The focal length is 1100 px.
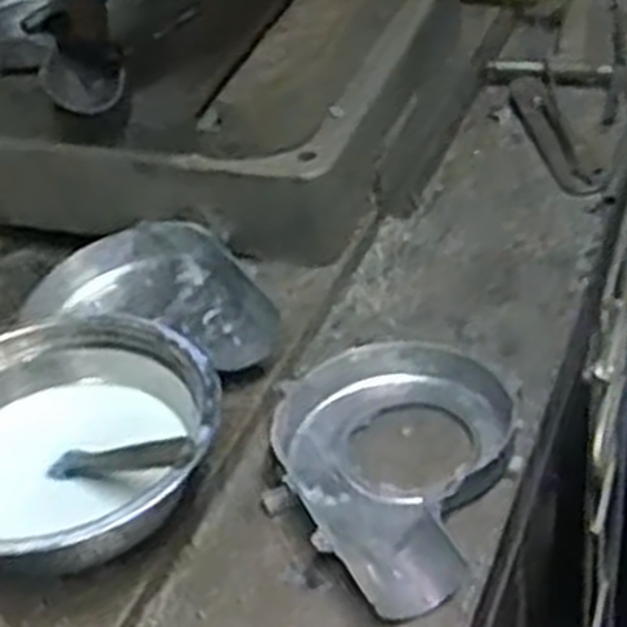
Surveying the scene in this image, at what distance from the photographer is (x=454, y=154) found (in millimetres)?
995

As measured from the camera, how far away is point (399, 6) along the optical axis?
3.446 feet

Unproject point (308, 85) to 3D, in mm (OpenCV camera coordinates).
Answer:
(-3, -174, 862)

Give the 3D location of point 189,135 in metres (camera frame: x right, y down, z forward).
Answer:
(-0.092, -0.131, 0.839)

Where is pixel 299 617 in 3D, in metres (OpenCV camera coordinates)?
(-0.008, 0.170, 0.605)

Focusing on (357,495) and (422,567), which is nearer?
(422,567)

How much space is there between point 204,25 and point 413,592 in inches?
22.71

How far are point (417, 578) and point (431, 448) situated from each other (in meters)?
0.120

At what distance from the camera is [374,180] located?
0.892m

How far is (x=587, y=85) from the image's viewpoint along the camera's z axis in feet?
3.522

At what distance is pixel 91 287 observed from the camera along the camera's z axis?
0.850 m

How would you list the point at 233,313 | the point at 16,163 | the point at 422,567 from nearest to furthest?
the point at 422,567
the point at 233,313
the point at 16,163

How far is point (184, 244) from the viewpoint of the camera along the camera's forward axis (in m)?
0.851

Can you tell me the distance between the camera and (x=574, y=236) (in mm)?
877

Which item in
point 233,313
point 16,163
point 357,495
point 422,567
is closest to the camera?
point 422,567

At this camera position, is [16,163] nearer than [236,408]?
No

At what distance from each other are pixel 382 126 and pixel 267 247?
0.504 ft

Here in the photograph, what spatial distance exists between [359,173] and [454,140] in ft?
0.571

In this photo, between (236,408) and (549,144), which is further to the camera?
(549,144)

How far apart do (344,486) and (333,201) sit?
245 mm

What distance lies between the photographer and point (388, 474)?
2.232ft

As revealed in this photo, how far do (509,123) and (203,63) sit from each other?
11.19 inches

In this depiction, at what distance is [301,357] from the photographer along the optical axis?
77.8 cm
